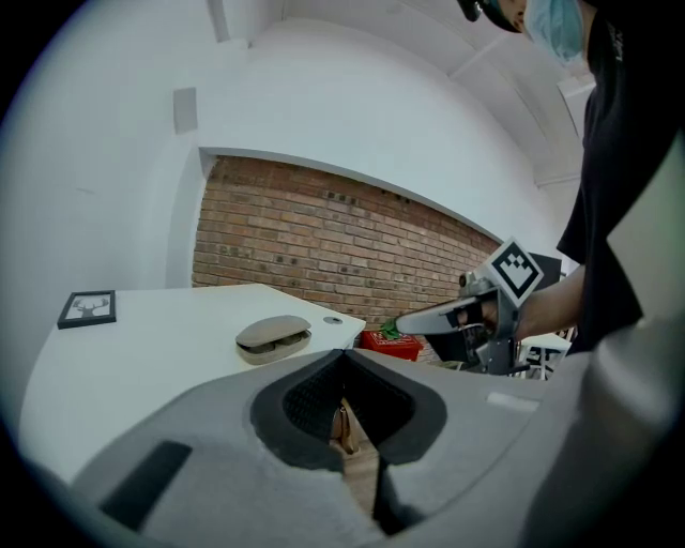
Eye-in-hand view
[request] Quick one: point column 319, row 309 or point column 471, row 347, which is farther out from the camera?
[reply] point column 319, row 309
[request] Quick one: point column 315, row 330 or point column 428, row 168, which is farther out from the camera?
[reply] point column 428, row 168
[request] Quick one: point column 217, row 166 or point column 469, row 196, which is farther out from the camera?
[reply] point column 469, row 196
